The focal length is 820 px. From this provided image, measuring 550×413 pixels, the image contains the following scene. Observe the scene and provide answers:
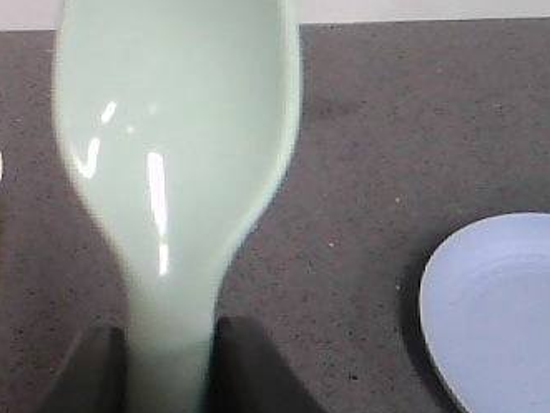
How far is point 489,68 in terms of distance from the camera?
2.580 ft

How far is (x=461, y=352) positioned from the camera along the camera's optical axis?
0.53 m

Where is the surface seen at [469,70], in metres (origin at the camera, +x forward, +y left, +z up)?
(0.779, -0.177, 0.126)

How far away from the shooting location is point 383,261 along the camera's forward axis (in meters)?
0.59

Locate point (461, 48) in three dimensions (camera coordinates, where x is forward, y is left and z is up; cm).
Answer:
(80.4, -17.5, 15.1)

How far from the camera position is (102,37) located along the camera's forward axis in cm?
12.5

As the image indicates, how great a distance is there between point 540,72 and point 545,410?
381 mm

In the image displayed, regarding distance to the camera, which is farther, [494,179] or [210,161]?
[494,179]

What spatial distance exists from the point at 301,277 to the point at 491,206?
0.17 m

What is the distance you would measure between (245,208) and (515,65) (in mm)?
728

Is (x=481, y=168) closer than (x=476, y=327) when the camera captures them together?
No

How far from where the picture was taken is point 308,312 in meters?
0.55

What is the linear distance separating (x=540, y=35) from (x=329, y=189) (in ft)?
1.11

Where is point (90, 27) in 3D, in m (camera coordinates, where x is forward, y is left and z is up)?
(0.125, 0.029, 0.028)

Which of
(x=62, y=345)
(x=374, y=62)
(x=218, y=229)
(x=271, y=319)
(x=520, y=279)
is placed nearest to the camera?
(x=218, y=229)

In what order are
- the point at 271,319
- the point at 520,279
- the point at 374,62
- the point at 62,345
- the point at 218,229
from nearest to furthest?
the point at 218,229
the point at 62,345
the point at 271,319
the point at 520,279
the point at 374,62

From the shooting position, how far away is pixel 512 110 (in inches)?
29.32

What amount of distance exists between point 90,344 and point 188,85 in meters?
0.04

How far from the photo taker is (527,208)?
0.66 m

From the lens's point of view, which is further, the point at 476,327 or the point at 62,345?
the point at 476,327

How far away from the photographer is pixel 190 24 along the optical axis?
0.419 ft

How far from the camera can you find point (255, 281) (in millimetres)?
557

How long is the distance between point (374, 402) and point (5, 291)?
0.786 feet
